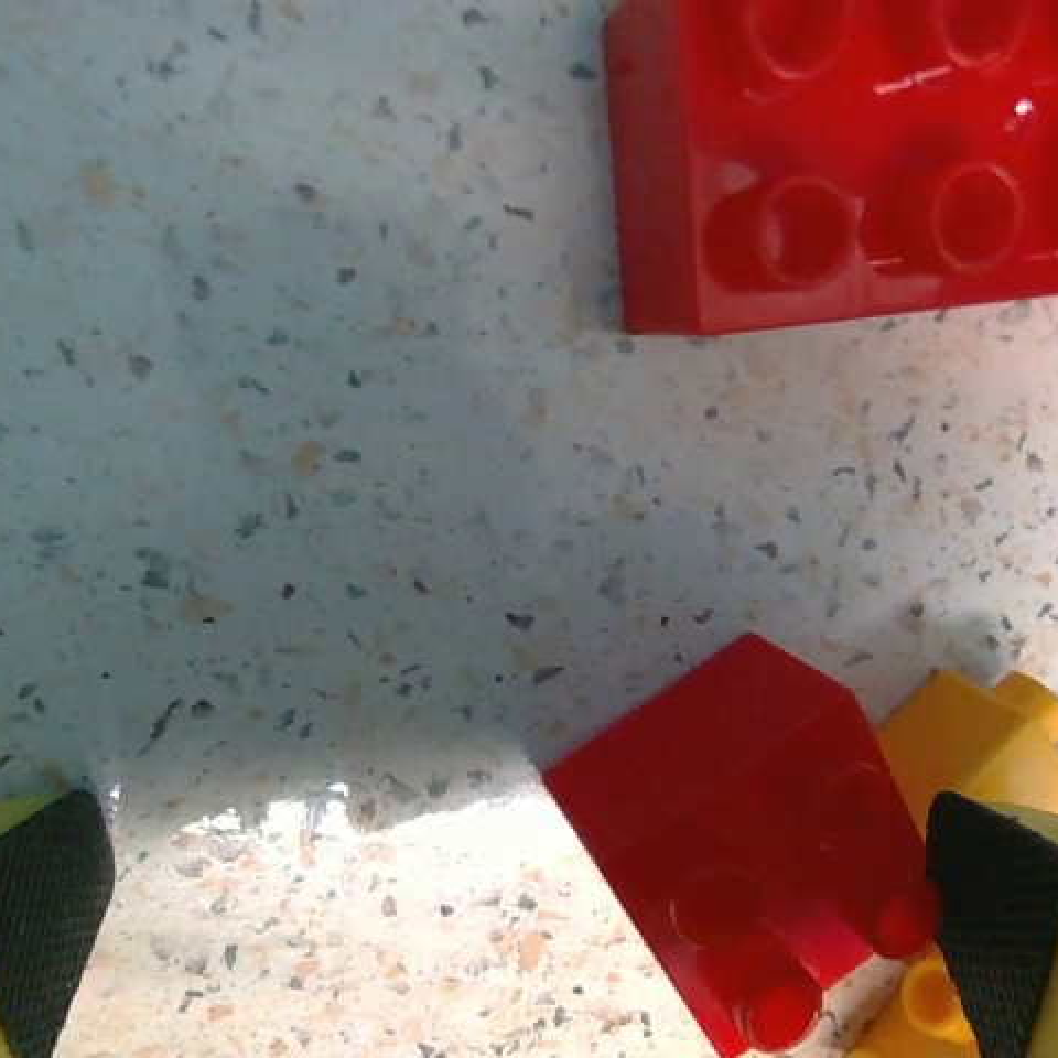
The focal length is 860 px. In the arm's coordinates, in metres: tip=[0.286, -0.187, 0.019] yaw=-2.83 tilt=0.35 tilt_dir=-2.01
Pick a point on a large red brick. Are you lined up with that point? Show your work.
Large red brick: pixel (911, 166)
Where the gripper would land: (495, 797)
Error right in the image ≈ 0.033 m
Error up in the image ≈ 0.068 m
Image right, in the arm's axes = (cos(yaw), sin(yaw)) = (cos(-2.83), sin(-2.83)) = (-0.952, -0.307)
Image up, in the arm's axes = (-sin(yaw), cos(yaw)) = (0.307, -0.952)
Move = error right × image right + error up × image up = 0.033 × (-0.952, -0.307) + 0.068 × (0.307, -0.952) = (-0.011, -0.075) m
New position = tip + move = (0.286, -0.187) + (-0.011, -0.075) = (0.275, -0.262) m
Distance to move = √((-0.011)² + (-0.075)²) = 0.076 m
Lined up (within 0.02 m)? 0.076 ≥ 0.02, so no
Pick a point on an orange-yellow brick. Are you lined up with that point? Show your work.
Orange-yellow brick: pixel (977, 761)
Where the gripper would land: (495, 797)
Error right in the image ≈ 0.054 m
Error up in the image ≈ 0.006 m
Image right, in the arm's axes = (cos(yaw), sin(yaw)) = (cos(-2.83), sin(-2.83)) = (-0.952, -0.307)
Image up, in the arm's axes = (-sin(yaw), cos(yaw)) = (0.307, -0.952)
Move = error right × image right + error up × image up = 0.054 × (-0.952, -0.307) + 0.006 × (0.307, -0.952) = (-0.050, -0.022) m
New position = tip + move = (0.286, -0.187) + (-0.050, -0.022) = (0.236, -0.209) m
Distance to move = √((-0.050)² + (-0.022)²) = 0.055 m
Lined up (within 0.02 m)? 0.055 ≥ 0.02, so no
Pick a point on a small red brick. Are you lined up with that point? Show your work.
Small red brick: pixel (737, 838)
Where the gripper would land: (495, 797)
Error right in the image ≈ 0.021 m
Error up in the image ≈ 0.004 m
Image right, in the arm's axes = (cos(yaw), sin(yaw)) = (cos(-2.83), sin(-2.83)) = (-0.952, -0.307)
Image up, in the arm's axes = (-sin(yaw), cos(yaw)) = (0.307, -0.952)
Move = error right × image right + error up × image up = 0.021 × (-0.952, -0.307) + 0.004 × (0.307, -0.952) = (-0.019, -0.010) m
New position = tip + move = (0.286, -0.187) + (-0.019, -0.010) = (0.267, -0.197) m
Distance to move = √((-0.019)² + (-0.010)²) = 0.021 m
Lined up (within 0.02 m)? 0.021 ≥ 0.02, so no
